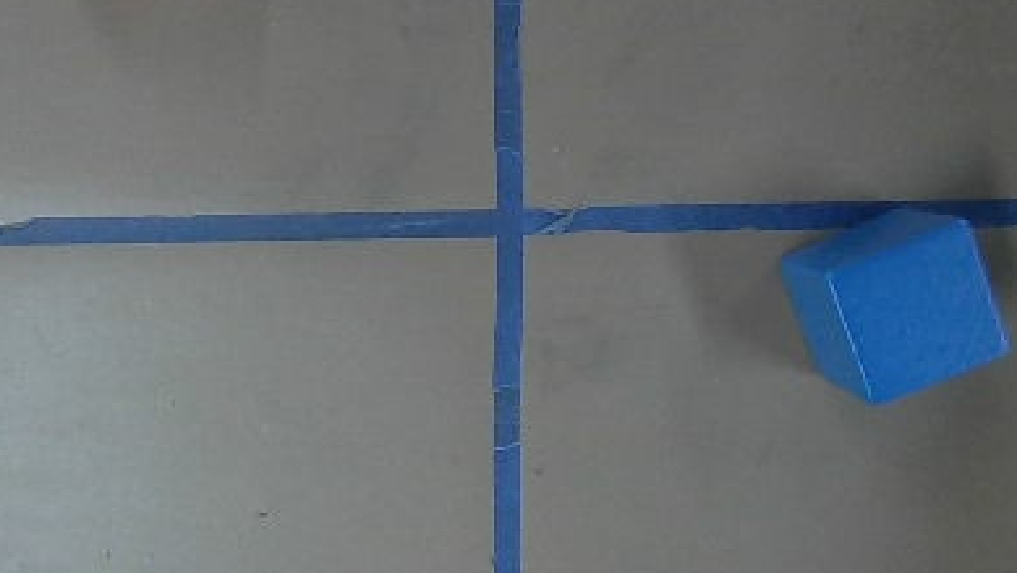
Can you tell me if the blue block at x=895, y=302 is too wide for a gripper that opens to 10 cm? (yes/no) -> No.
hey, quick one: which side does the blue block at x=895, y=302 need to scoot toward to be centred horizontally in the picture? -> Left.
